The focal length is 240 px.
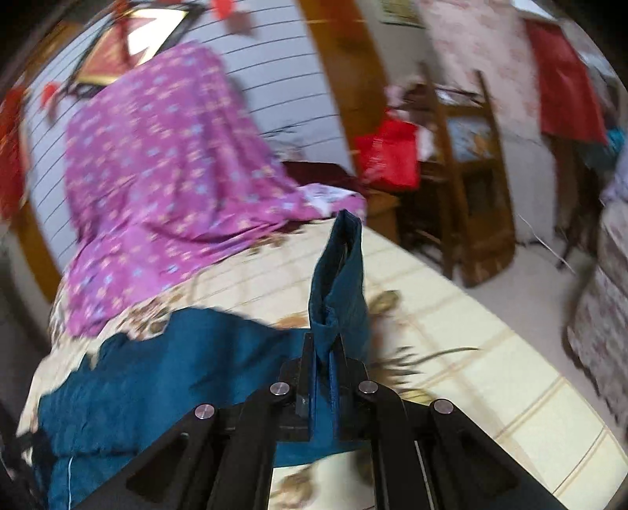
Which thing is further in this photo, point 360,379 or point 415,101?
point 415,101

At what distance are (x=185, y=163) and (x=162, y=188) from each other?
141mm

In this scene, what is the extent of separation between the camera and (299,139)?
98.7cm

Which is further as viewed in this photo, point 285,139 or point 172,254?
point 285,139

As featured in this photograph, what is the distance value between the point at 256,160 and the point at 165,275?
545 millimetres

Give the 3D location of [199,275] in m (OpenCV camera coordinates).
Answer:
(-0.338, -0.008, 0.649)

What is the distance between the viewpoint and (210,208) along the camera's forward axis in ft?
2.79

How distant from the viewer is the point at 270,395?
0.07 meters

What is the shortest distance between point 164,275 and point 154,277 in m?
0.04

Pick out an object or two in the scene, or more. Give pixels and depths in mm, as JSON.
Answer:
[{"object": "wooden chair", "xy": [467, 169], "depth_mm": 717}]

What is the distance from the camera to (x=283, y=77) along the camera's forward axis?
32.30 inches

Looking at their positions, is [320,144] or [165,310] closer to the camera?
[165,310]

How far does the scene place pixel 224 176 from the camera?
0.83 m

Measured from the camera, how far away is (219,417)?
64 mm

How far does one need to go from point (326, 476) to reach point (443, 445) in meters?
0.18

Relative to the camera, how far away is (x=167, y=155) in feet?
2.40

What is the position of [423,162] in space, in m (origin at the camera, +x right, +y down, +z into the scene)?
(0.425, -0.461, 0.811)

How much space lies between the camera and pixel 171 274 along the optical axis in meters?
0.80
